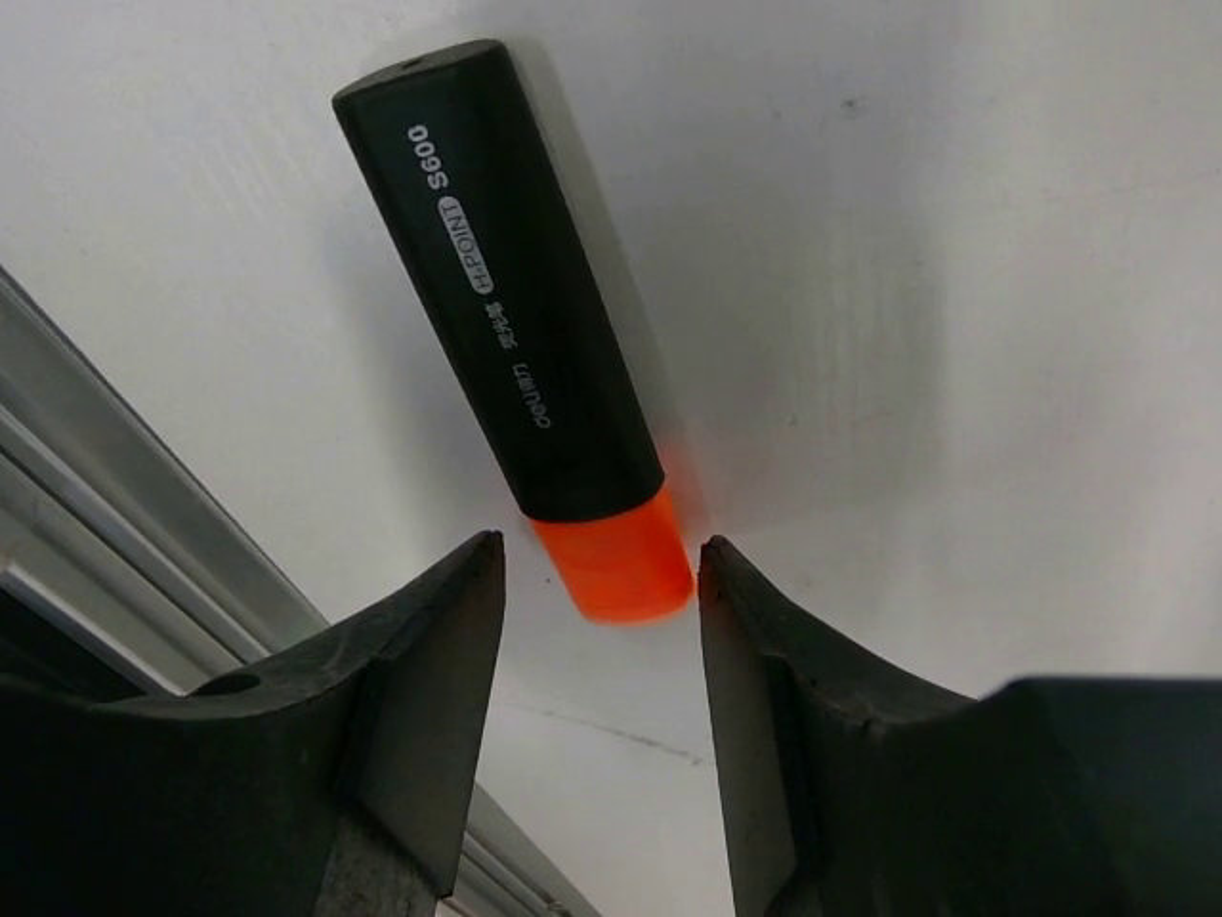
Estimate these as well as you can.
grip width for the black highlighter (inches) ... 1.0
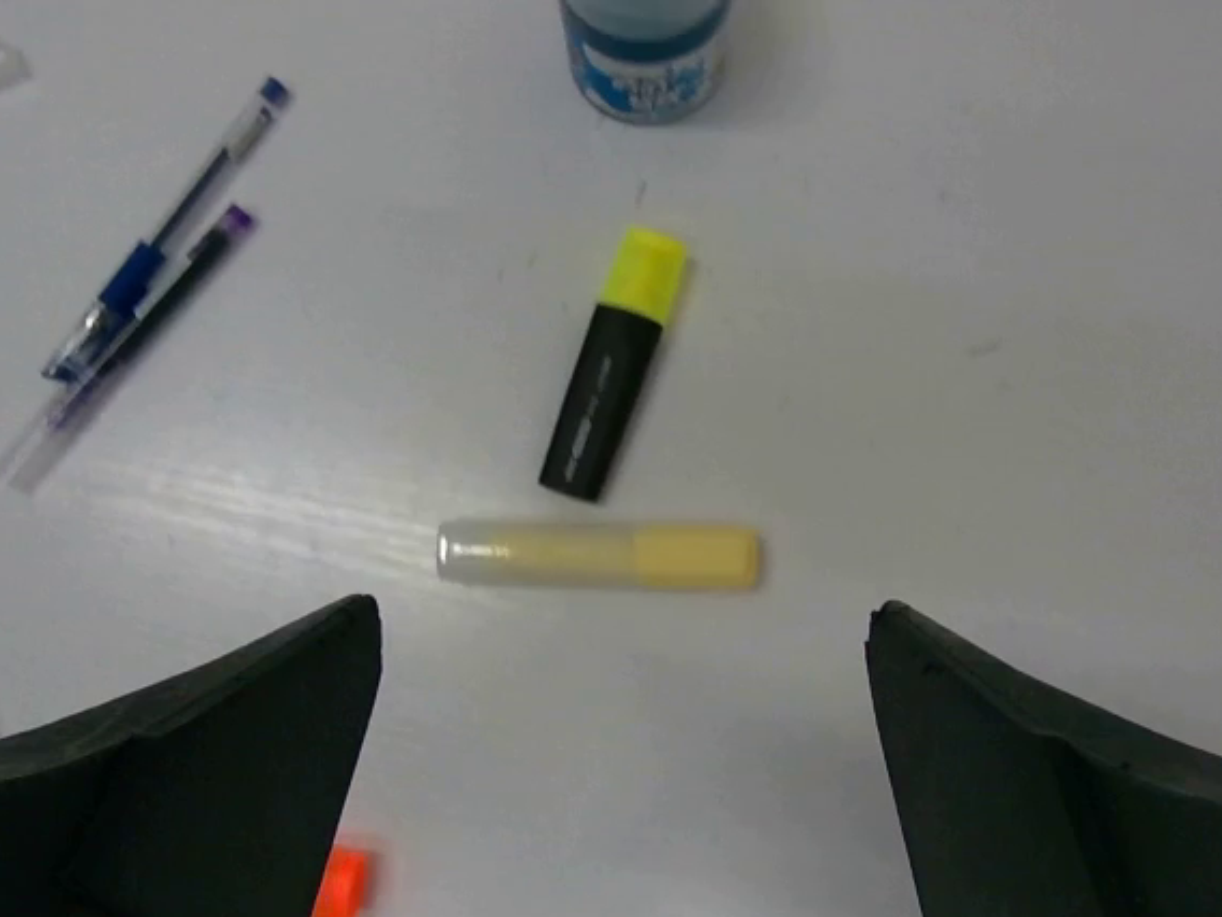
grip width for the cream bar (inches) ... 0.9
